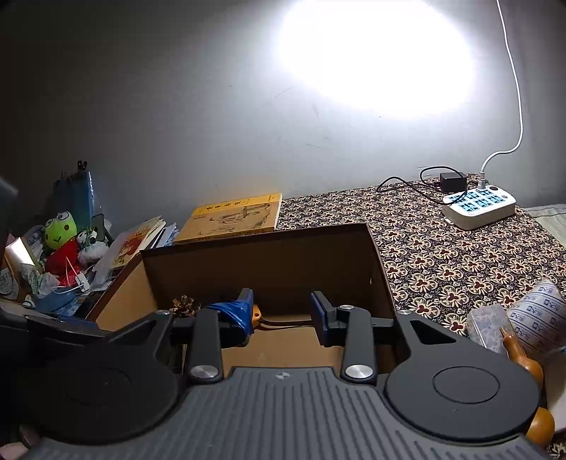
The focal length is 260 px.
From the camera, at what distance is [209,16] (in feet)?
1.623

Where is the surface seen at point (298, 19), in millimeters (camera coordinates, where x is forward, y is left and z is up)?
(489, -33, 511)

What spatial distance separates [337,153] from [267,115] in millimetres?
199

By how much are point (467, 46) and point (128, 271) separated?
90.5cm

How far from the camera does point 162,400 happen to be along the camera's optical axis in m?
0.042

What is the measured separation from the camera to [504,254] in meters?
0.324

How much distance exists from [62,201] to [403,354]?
1.052 metres

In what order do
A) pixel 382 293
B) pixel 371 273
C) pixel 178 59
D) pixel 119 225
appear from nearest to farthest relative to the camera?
pixel 382 293
pixel 371 273
pixel 178 59
pixel 119 225

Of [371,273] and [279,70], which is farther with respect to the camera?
[279,70]

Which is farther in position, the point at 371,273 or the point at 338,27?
the point at 338,27

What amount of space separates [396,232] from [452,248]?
116mm

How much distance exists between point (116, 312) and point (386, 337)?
32.9 cm

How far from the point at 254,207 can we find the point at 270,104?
10.43 inches

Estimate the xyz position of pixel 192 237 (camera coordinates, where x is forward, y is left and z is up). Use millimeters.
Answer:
(597, 218, -17)

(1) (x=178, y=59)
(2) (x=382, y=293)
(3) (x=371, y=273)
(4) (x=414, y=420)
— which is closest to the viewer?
(4) (x=414, y=420)

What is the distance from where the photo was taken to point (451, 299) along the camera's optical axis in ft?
0.960

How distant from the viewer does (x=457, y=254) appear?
360 mm

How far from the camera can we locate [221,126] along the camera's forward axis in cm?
63.6

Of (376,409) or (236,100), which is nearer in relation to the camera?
(376,409)

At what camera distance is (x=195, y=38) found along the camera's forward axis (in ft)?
1.722

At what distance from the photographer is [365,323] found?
0.083 metres

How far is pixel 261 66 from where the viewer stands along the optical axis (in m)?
0.556

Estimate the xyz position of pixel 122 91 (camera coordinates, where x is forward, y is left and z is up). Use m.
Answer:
(0.591, 0.479, 0.409)
